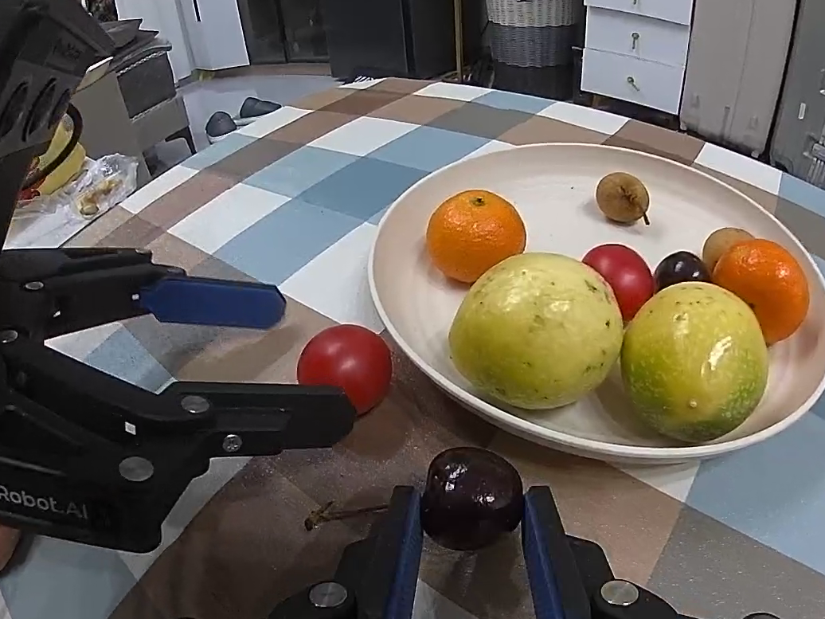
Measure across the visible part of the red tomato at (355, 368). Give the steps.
Physical span ≈ 3.4 cm
Edge pixels: (309, 341), (389, 389)
Span in the image = √((389 - 309)² + (389 - 341)²) = 93 px
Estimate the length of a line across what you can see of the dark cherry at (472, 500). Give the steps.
Physical span ≈ 2.8 cm
Edge pixels: (472, 447), (472, 550)
Span in the image = 550 - 447 = 103 px
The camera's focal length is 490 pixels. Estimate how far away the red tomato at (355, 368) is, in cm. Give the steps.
Depth = focal length × physical span / span in the image = 490 × 3.4 / 93 = 17.9 cm
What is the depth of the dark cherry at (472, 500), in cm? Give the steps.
Depth = focal length × physical span / span in the image = 490 × 2.8 / 103 = 13.3 cm
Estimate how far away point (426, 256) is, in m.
0.23
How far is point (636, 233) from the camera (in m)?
0.26
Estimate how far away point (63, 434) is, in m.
0.07
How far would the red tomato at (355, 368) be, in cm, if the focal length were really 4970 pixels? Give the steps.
Depth = focal length × physical span / span in the image = 4970 × 3.4 / 93 = 181.7 cm
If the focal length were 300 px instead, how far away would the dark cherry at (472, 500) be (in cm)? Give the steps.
Depth = focal length × physical span / span in the image = 300 × 2.8 / 103 = 8.2 cm
